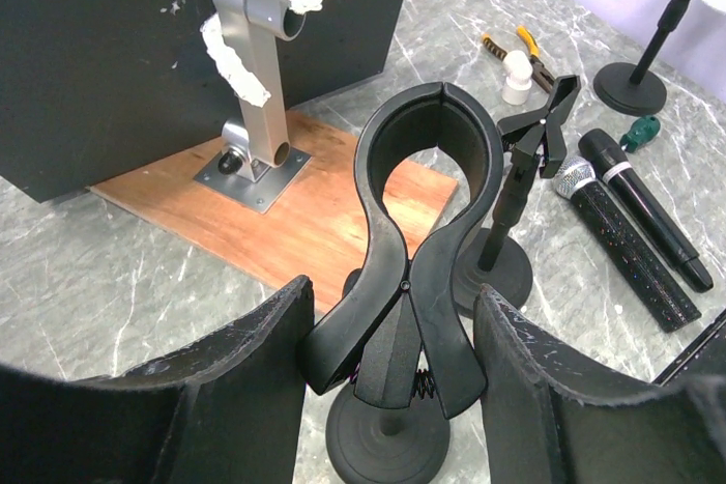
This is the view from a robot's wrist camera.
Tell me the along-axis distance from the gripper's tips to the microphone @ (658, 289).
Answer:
around 17.6 centimeters
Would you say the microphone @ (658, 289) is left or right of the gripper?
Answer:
right
